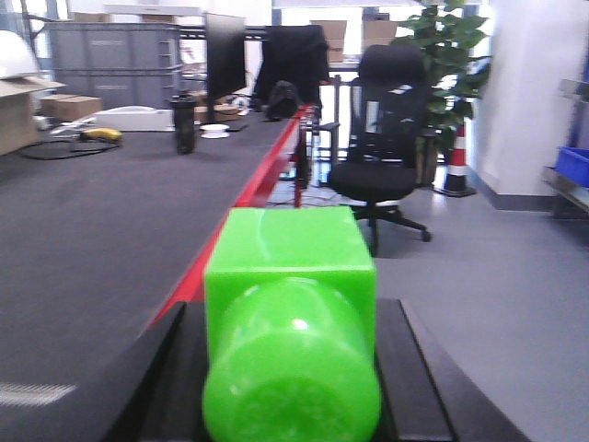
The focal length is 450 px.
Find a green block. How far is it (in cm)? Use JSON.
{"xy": [290, 249], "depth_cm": 10.0}
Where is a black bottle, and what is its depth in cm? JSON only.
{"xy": [185, 122], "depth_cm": 146.2}
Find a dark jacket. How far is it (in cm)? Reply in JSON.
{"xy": [294, 60], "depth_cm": 239.9}
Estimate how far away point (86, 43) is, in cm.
212.8
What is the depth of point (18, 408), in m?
0.388
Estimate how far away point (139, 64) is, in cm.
217.2
